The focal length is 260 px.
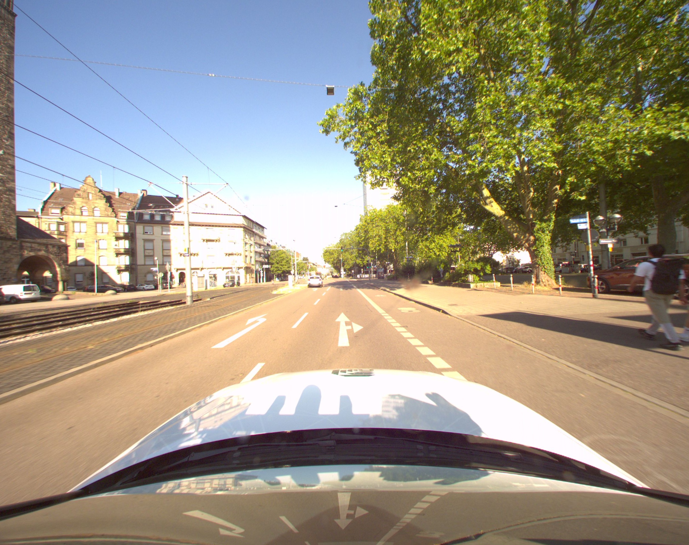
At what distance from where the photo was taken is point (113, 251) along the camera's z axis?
56.5 meters

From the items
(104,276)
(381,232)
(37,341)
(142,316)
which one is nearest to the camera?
(37,341)

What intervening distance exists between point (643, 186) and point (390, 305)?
22034 millimetres

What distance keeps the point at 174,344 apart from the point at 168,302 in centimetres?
1537

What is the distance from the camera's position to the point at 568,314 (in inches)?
310

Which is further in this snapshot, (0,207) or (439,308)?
(0,207)

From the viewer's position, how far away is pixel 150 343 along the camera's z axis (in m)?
5.82

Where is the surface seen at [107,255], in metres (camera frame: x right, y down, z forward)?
(-53.23, -3.35, 56.77)

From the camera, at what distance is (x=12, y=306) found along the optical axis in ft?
78.2

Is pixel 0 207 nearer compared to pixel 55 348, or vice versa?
pixel 55 348

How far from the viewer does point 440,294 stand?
16403 mm

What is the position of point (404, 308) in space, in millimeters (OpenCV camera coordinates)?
(2583, 1725, 11967)

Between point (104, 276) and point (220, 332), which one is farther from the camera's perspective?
point (104, 276)

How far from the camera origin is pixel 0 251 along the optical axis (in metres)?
27.7

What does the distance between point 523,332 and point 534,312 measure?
2.85 meters

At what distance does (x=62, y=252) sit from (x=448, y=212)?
4827cm

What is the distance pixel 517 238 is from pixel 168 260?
70.8 metres

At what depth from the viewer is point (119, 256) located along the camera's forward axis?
57640mm

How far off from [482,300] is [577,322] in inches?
220

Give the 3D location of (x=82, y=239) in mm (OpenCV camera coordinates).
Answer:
(-56971, -6600, 55040)

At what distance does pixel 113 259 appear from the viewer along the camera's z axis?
188ft

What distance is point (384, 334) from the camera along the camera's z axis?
6770 mm

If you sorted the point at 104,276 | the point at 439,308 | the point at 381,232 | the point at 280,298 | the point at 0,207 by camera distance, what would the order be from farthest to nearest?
the point at 104,276 → the point at 381,232 → the point at 0,207 → the point at 280,298 → the point at 439,308
